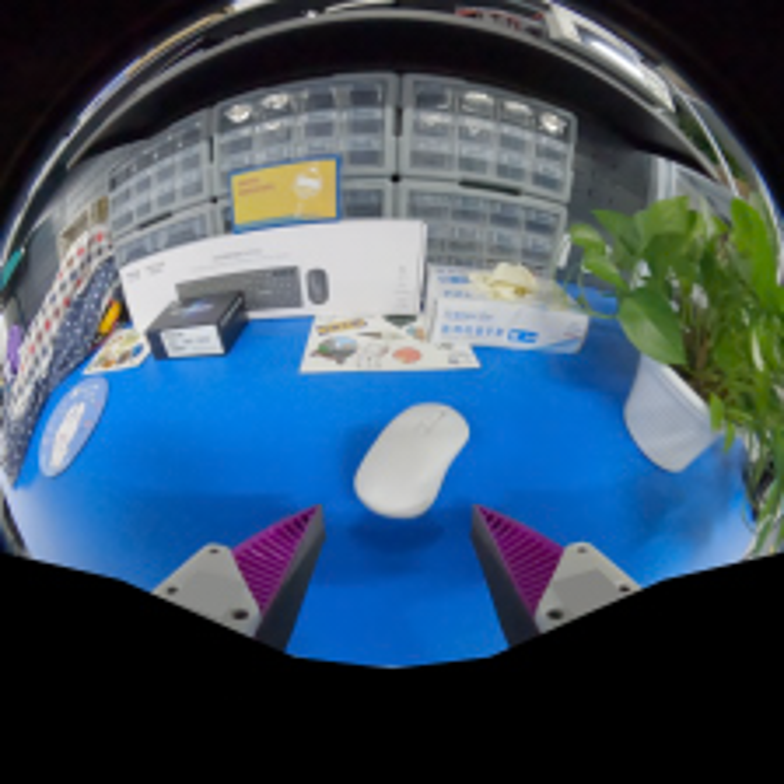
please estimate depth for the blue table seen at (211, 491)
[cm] 22.0 centimetres or so.
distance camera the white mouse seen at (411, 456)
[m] That's 0.226 metres.
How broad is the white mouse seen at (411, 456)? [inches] About 2.4 inches.
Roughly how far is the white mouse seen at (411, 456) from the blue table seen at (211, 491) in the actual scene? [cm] Looks like 17.4 centimetres.
